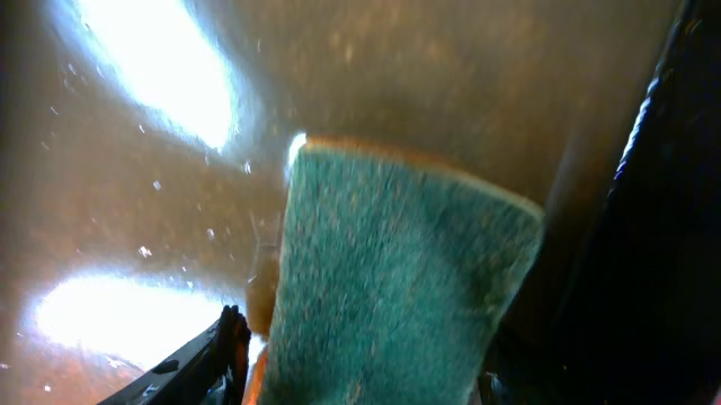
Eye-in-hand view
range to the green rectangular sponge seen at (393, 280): 8.1 centimetres
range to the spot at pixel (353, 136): 10.0 centimetres
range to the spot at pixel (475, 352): 8.3 centimetres
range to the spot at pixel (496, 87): 9.9 centimetres
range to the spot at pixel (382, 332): 8.3 centimetres
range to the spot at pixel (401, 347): 8.4 centimetres
